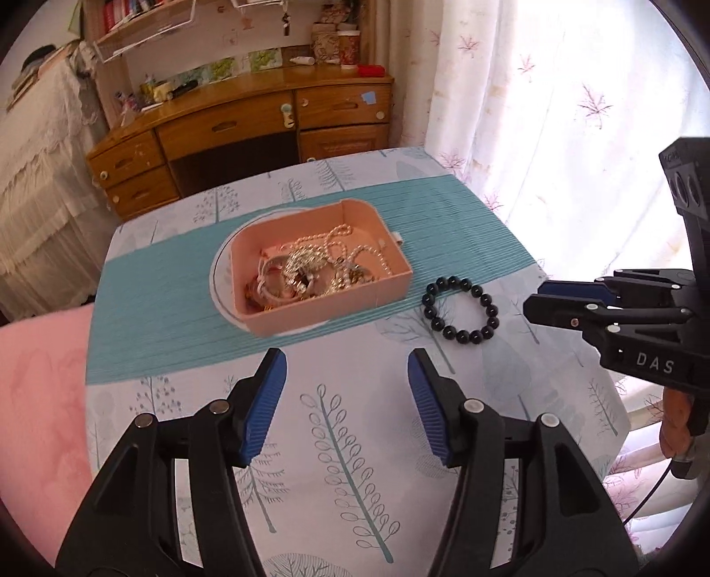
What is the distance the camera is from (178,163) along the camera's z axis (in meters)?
0.79

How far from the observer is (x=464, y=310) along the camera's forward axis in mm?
291

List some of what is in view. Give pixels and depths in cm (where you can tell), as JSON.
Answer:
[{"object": "curtain", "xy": [555, 111], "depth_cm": 27.1}, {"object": "pink cushion", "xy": [40, 400]}, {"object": "pink tray", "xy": [377, 295], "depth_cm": 27.8}, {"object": "wooden desk", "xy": [249, 129], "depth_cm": 78.3}, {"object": "teal band", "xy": [466, 222]}, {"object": "black bead bracelet", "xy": [462, 309]}]

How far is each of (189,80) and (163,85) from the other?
157 mm

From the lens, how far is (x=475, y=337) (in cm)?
25.8

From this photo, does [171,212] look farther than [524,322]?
Yes

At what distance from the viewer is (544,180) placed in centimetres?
34.9

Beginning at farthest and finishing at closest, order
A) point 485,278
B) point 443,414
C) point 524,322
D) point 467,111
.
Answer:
point 467,111, point 485,278, point 524,322, point 443,414

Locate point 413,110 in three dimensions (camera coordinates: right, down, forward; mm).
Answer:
(199, -515, 704)

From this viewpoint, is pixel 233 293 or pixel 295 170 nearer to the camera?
pixel 233 293

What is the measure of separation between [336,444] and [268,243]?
0.821ft

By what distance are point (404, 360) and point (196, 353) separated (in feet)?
0.73

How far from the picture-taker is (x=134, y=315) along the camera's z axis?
0.28 m

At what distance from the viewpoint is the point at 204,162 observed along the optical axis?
82.5 centimetres

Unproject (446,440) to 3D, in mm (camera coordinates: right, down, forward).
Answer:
(29, 48, 67)

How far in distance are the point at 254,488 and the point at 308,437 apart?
7.3 cm

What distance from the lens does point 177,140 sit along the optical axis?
719mm

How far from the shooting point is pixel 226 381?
0.24m
